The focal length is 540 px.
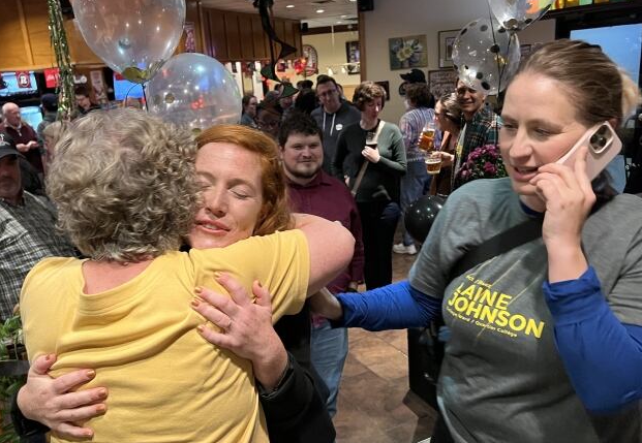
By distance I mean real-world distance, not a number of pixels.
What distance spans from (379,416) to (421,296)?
1.95m

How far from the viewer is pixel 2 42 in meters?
7.95

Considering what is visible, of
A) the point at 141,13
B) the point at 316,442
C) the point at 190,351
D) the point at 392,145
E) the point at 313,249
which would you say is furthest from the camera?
the point at 392,145

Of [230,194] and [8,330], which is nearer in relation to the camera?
[230,194]

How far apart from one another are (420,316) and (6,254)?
1.94 metres

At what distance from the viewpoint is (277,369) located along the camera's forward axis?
0.93 m

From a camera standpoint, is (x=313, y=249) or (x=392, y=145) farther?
(x=392, y=145)

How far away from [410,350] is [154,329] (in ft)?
8.04

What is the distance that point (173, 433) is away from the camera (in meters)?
0.80

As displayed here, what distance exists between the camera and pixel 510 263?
41.4 inches

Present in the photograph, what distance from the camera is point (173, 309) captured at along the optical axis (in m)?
0.80

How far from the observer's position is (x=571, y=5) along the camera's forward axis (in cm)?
635

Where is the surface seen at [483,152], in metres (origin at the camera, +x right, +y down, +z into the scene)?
(0.74, -0.31, 2.46)

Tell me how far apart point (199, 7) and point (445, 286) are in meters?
8.80

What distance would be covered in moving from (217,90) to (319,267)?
178 cm

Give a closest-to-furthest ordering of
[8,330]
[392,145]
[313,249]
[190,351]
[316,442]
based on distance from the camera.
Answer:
[190,351] < [313,249] < [316,442] < [8,330] < [392,145]

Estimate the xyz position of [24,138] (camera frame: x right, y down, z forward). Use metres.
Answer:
(-3.32, -0.93, 6.03)

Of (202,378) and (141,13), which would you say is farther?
(141,13)

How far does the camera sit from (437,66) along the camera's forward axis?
810 centimetres

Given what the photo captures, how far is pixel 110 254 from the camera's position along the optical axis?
0.84m

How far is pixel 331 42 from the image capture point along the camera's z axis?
56.3 feet

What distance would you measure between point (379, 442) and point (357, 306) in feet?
5.81

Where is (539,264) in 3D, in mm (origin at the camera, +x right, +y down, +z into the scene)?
(408, 81, 1013)
